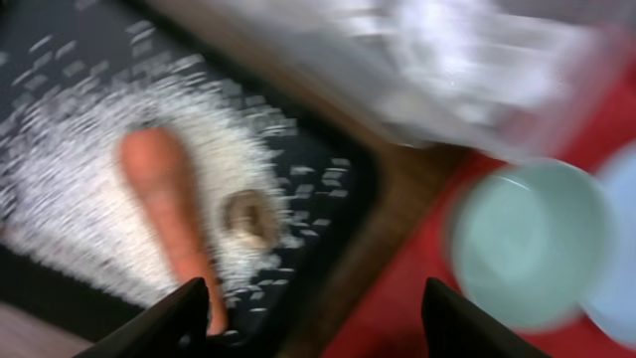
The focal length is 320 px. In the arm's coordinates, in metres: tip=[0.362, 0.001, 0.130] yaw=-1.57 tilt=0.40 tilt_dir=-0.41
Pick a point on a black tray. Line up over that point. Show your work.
Black tray: pixel (89, 312)
Spot straight below the gripper: (285, 208)
Offset right in the picture ≈ -0.133 m
Offset up in the picture ≈ -0.070 m
Picture right, in the arm's axes = (cos(yaw), sin(yaw)) = (cos(-1.57), sin(-1.57)) = (0.001, -1.000)
Picture up, in the arm's axes = (-sin(yaw), cos(yaw)) = (1.000, 0.001)
Move = offset right × picture right + offset up × picture up = -0.133 × (0.001, -1.000) + (-0.070) × (1.000, 0.001) = (-0.070, 0.133) m
Target = tip + move = (0.362, 0.001) + (-0.070, 0.133) = (0.292, 0.134) m
Length of the move = √((-0.070)² + 0.133²) = 0.150 m
Lined up to begin with (within 0.02 m)? 0.150 ≥ 0.02, so no
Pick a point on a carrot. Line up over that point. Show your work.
Carrot: pixel (155, 160)
Spot straight below the gripper: (285, 208)
Offset right in the picture ≈ -0.075 m
Offset up in the picture ≈ 0.036 m
Picture right, in the arm's axes = (cos(yaw), sin(yaw)) = (cos(-1.57), sin(-1.57)) = (0.001, -1.000)
Picture up, in the arm's axes = (-sin(yaw), cos(yaw)) = (1.000, 0.001)
Move = offset right × picture right + offset up × picture up = -0.075 × (0.001, -1.000) + 0.036 × (1.000, 0.001) = (0.036, 0.075) m
Target = tip + move = (0.362, 0.001) + (0.036, 0.075) = (0.398, 0.076) m
Length of the move = √(0.036² + 0.075²) = 0.083 m
Lined up to begin with (within 0.02 m)? 0.083 ≥ 0.02, so no
